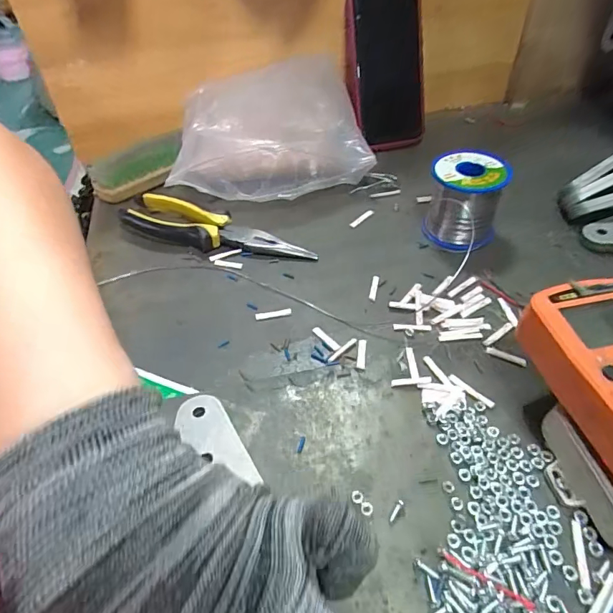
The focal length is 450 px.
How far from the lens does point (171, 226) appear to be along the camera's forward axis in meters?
0.420

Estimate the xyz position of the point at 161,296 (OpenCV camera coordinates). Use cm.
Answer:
(-12.4, -0.9, 38.4)

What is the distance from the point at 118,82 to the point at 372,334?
0.407 metres

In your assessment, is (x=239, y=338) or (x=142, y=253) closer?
(x=239, y=338)

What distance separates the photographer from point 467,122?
597mm

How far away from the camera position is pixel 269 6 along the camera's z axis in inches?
19.24

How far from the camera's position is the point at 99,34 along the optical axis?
46.0 centimetres

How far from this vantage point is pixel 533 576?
224 millimetres

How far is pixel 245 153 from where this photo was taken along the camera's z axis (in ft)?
1.412

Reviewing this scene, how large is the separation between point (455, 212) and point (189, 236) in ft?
0.800

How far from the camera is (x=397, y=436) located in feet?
0.930

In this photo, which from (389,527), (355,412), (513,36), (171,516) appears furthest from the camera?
(513,36)

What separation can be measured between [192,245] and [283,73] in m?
0.210

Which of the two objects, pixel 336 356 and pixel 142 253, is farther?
pixel 142 253

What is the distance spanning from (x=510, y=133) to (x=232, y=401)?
0.510 meters

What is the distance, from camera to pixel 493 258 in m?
0.400

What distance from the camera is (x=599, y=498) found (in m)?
0.227

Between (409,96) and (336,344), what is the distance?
38.2cm

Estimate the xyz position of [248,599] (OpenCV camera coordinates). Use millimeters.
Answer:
(-17, 87, 133)

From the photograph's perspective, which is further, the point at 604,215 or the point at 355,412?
the point at 604,215

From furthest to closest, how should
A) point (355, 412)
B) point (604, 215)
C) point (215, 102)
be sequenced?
point (215, 102) > point (604, 215) > point (355, 412)

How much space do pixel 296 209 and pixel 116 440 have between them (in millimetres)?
341

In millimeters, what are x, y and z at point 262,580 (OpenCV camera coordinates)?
(-13, 84, 137)
